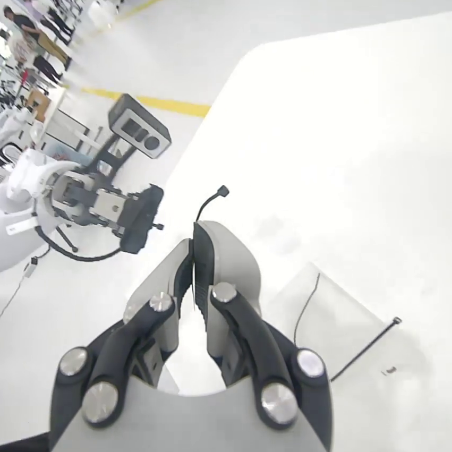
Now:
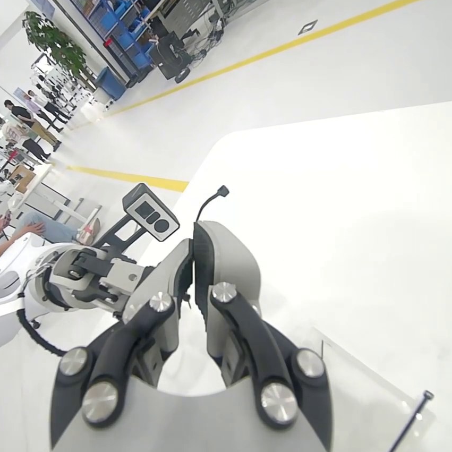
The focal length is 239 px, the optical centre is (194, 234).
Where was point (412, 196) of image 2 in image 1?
[449, 130]
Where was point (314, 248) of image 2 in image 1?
[328, 187]
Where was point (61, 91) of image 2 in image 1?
out of view
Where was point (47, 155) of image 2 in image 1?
[59, 75]
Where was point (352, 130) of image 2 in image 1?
[404, 41]
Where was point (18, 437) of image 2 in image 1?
[74, 331]
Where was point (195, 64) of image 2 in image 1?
out of view
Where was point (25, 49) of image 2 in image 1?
out of view
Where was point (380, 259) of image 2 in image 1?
[392, 201]
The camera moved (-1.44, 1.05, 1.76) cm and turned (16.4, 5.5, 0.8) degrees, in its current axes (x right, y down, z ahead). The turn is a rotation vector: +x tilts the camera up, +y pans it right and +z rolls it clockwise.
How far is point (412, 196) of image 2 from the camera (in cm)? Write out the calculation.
Same point in image 1: (449, 130)
Lens distortion: small
Corrected for the turn = (449, 130) rotated by (-16.4, -5.5, -0.8) degrees = (388, 207)
Shift in x = 388 - 412 = -24 px
Pixels from centre = 388 - 194 = 194 px
Depth = (focal length * move right - pixels from centre * move ahead) / shift = (239 * (-1.44) - 194 * 1.76) / (-24) = (-344.16 - 341.44) / (-24) = -685.6 / (-24) = 28.6 cm
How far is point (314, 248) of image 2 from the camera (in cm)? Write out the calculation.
Same point in image 1: (328, 187)
Lens distortion: small
Corrected for the turn = (328, 187) rotated by (-16.4, -5.5, -0.8) degrees = (297, 255)
Shift in x = 297 - 314 = -17 px
Pixels from centre = 297 - 194 = 103 px
Depth = (focal length * move right - pixels from centre * move ahead) / shift = (239 * (-1.44) - 103 * 1.76) / (-17) = (-344.16 - 181.28) / (-17) = -525.44 / (-17) = 30.9 cm
